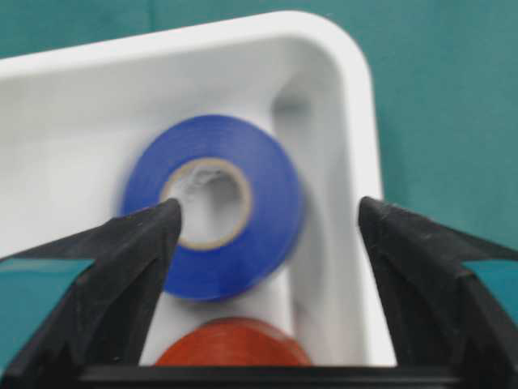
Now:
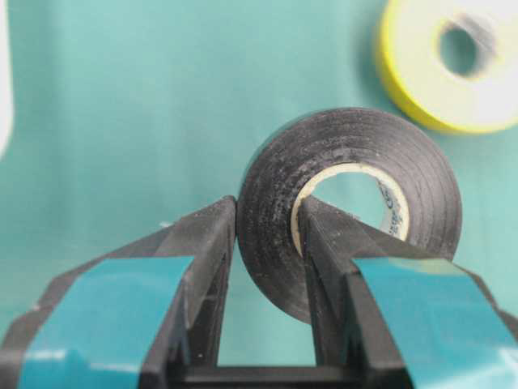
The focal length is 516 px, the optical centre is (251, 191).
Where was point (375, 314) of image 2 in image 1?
on the gripper
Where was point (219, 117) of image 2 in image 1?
out of view
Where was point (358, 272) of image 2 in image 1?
on the gripper
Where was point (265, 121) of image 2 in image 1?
out of view
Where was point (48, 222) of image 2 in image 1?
out of view
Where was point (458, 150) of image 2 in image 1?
out of view
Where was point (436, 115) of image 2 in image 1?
out of view
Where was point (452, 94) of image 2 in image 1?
out of view
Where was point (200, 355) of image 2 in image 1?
on the gripper
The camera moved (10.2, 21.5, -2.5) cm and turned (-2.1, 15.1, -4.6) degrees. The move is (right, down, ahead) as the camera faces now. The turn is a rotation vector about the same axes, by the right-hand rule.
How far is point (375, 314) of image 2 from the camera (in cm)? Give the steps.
Same point in image 1: it moves with the camera, so can't triangulate
Depth ~ 8.1 cm
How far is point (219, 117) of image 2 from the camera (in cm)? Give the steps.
Same point in image 1: out of view, so can't triangulate
Depth ~ 24.5 cm
